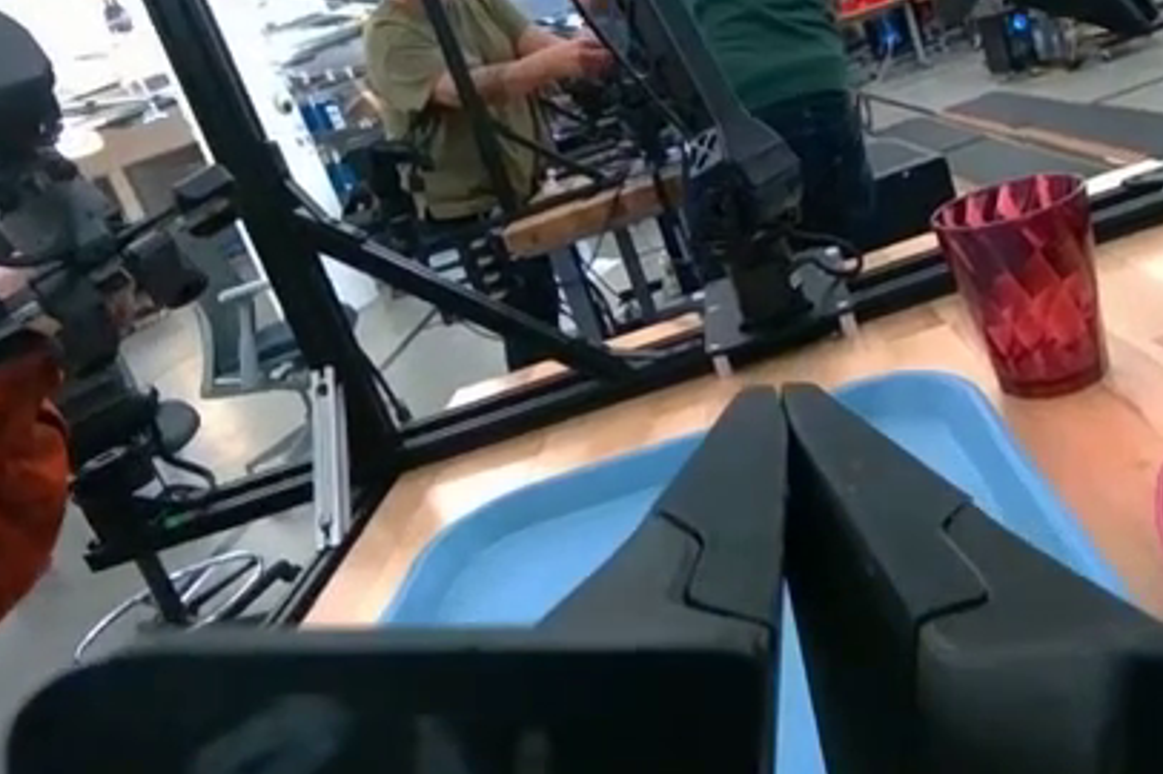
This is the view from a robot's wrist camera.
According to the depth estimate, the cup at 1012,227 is 512 millimeters from the camera.
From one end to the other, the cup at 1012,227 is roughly 135 millimeters.
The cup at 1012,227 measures 73 millimeters across.
